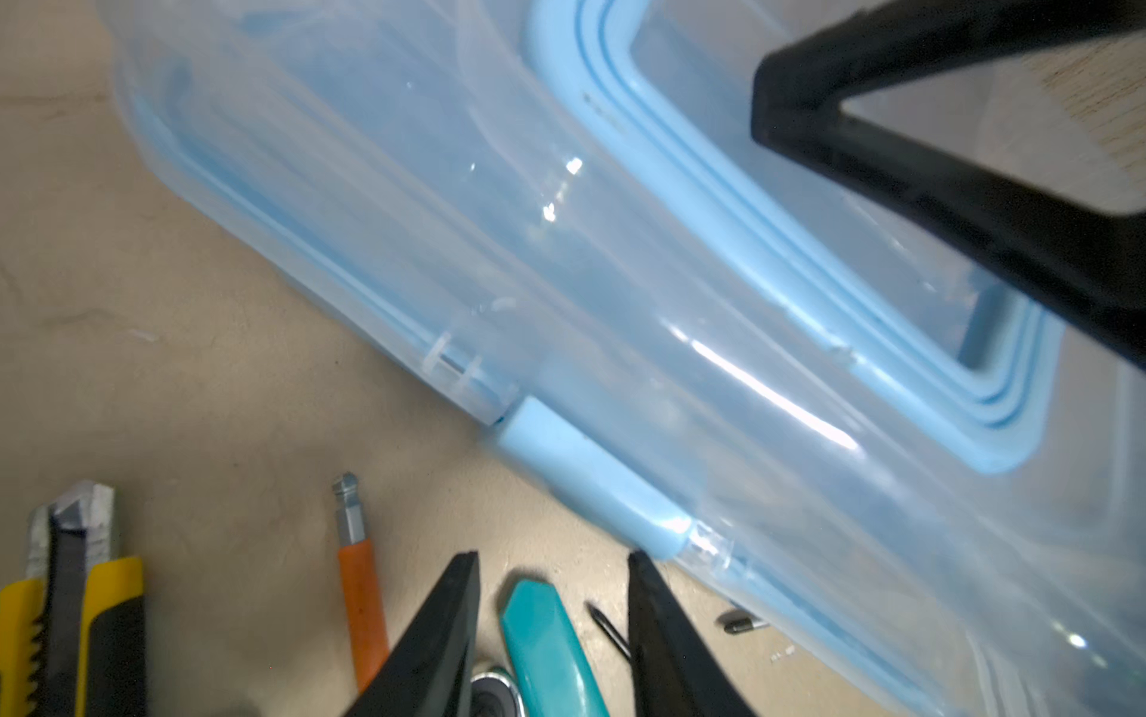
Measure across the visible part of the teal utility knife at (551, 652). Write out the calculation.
Physical size ~ 2.6 cm
Edge pixels: (513, 667), (580, 641)
Size in pixels = sqrt((580 - 513)**2 + (667 - 641)**2) = 72 px
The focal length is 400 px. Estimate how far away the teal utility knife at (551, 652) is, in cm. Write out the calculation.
Depth = focal length * physical size / size in pixels = 400 * 2.6 / 72 = 14.4 cm
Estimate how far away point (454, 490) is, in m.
0.157
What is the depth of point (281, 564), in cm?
13.5
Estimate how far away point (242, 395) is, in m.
0.142
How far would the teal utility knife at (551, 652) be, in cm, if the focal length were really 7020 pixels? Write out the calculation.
Depth = focal length * physical size / size in pixels = 7020 * 2.6 / 72 = 253.5 cm
